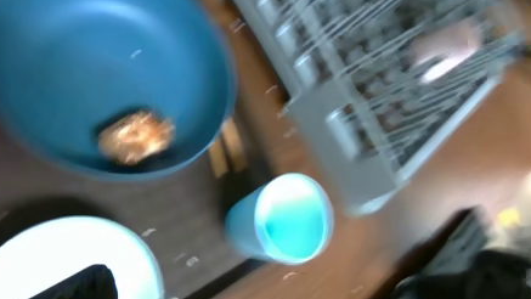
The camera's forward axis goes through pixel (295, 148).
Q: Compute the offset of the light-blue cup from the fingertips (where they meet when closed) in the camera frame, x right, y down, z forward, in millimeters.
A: -14, 39, 304
